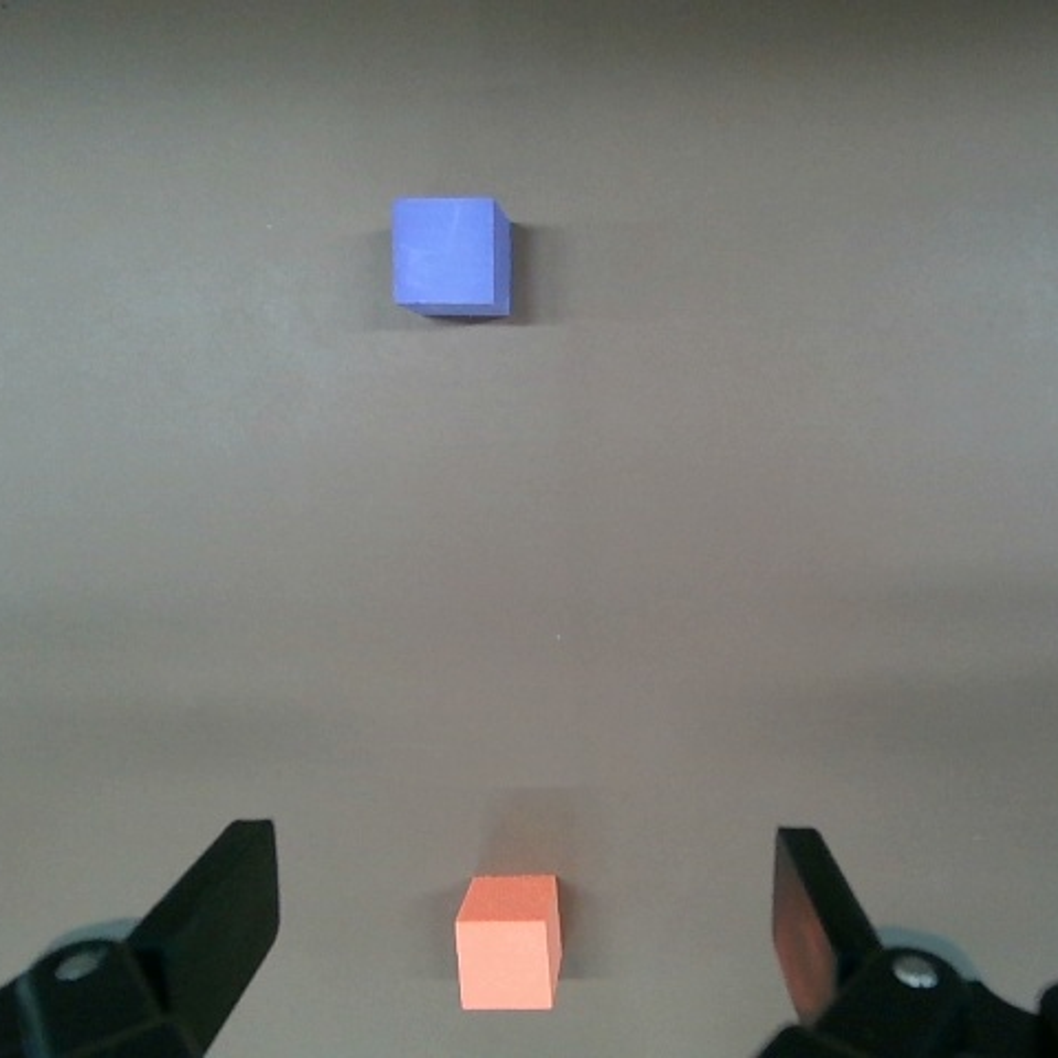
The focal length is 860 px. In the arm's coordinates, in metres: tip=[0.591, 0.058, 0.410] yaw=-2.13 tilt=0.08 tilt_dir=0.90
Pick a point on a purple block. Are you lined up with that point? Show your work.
Purple block: at (452, 256)
Spot straight below the gripper: (614, 554)
Offset right in the image ≈ -0.090 m
Offset up in the image ≈ 0.185 m
Image right, in the arm's axes = (cos(yaw), sin(yaw)) = (cos(-2.13), sin(-2.13)) = (-0.531, -0.848)
Image up, in the arm's axes = (-sin(yaw), cos(yaw)) = (0.848, -0.531)
Move = offset right · image right + offset up · image up = -0.090 · (-0.531, -0.848) + 0.185 · (0.848, -0.531) = (0.205, -0.022) m
Target = tip + move = (0.591, 0.058) + (0.205, -0.022) = (0.796, 0.036) m
Distance to move = √(0.205² + (-0.022)²) = 0.206 m
Lined up (within 0.02 m)? 0.206 ≥ 0.02, so no
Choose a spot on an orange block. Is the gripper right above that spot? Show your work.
Orange block: at (508, 942)
Spot straight below the gripper: (614, 554)
Offset right in the image ≈ -0.072 m
Offset up in the image ≈ -0.249 m
Image right, in the arm's axes = (cos(yaw), sin(yaw)) = (cos(-2.13), sin(-2.13)) = (-0.531, -0.848)
Image up, in the arm's axes = (-sin(yaw), cos(yaw)) = (0.848, -0.531)
Move = offset right · image right + offset up · image up = -0.072 · (-0.531, -0.848) + (-0.249) · (0.848, -0.531) = (-0.173, 0.193) m
Target = tip + move = (0.591, 0.058) + (-0.173, 0.193) = (0.418, 0.251) m
Distance to move = √((-0.173)² + 0.193²) = 0.259 m
Lined up (within 0.02 m)? 0.259 ≥ 0.02, so no
